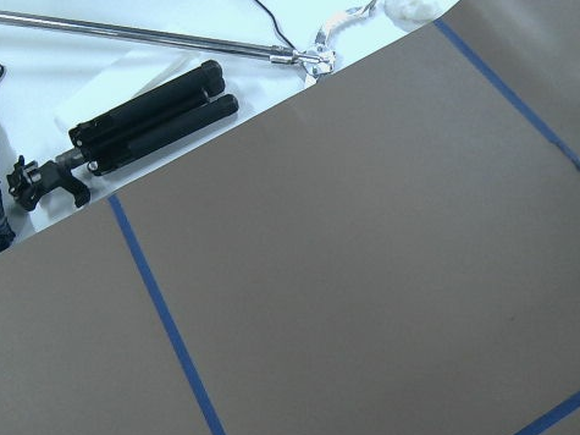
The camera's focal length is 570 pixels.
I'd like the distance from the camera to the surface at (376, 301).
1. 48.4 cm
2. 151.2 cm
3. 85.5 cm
1. 48.4 cm
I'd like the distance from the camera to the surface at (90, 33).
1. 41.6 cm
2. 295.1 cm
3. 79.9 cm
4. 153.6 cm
3. 79.9 cm
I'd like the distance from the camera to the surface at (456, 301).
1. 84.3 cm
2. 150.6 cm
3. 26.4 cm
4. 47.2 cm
4. 47.2 cm
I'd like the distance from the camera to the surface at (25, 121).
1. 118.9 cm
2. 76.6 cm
2. 76.6 cm
